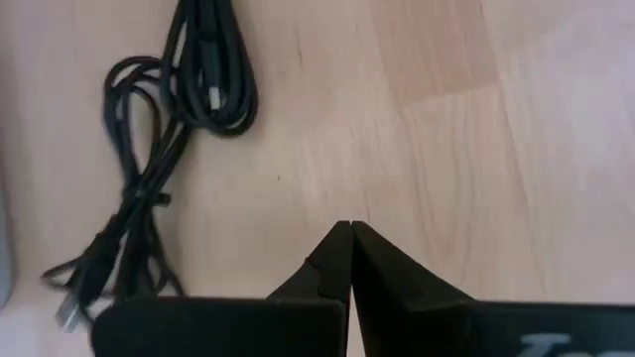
**depth of the spot at x=188, y=186
In centimetres, please. Leave out the unit.**
15.6

**Is it the case that the spot at x=337, y=287 lies farther from the camera than the spot at x=495, y=111?**
nope

**What's the distance from my viewpoint to the spot at x=164, y=145 in centimetres? Leave out the unit.**
15.3

**The spot at x=594, y=123 — depth in centimetres? Leave out the unit.**
13.3

**Straight-line distance, the spot at x=337, y=287 to the spot at x=164, y=145 in centimetres? Leave out the unit.**
12.5

**What distance is the spot at x=525, y=43 from the camera at in centimetres? Leave out the unit.**
13.7

**Is the spot at x=189, y=62 in excess of 7 cm from the lens?**
yep

